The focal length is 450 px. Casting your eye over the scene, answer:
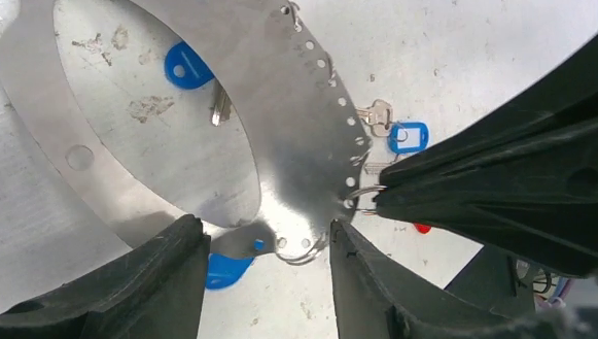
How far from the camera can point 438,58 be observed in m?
0.355

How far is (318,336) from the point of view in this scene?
0.285 m

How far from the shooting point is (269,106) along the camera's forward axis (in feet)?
0.603

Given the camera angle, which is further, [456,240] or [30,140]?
[456,240]

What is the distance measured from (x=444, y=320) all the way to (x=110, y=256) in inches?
6.49

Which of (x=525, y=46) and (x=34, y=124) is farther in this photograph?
(x=525, y=46)

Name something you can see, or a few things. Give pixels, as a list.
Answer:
- keyring [289,117]

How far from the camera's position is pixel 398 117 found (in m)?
0.325

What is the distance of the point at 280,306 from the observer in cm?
26.1

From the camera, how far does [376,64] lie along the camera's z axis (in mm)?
305

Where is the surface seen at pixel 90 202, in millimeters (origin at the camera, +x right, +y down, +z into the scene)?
(-87, 14, 181)

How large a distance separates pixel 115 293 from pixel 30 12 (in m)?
0.138

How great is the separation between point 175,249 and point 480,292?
0.386m

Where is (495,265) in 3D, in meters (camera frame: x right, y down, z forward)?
(0.191, 0.093, 0.439)

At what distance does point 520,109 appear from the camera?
141 mm

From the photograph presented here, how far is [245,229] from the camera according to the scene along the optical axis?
0.608ft

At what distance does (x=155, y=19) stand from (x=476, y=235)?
0.544 ft

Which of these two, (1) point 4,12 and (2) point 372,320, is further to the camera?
(1) point 4,12
